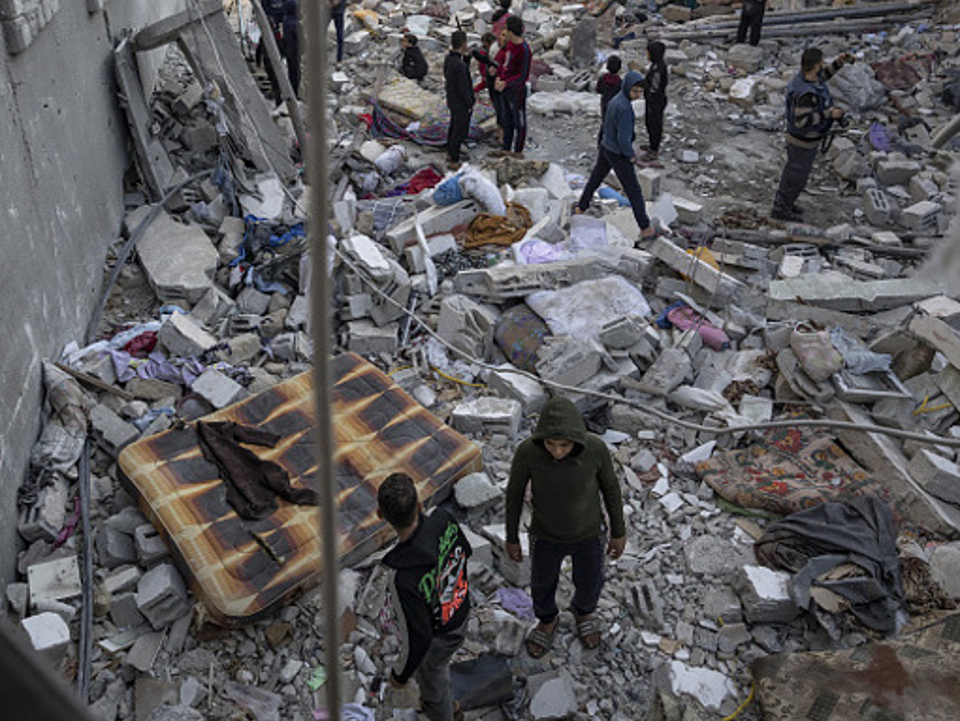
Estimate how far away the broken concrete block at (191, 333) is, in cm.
622.7
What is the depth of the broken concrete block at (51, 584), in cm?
461.3
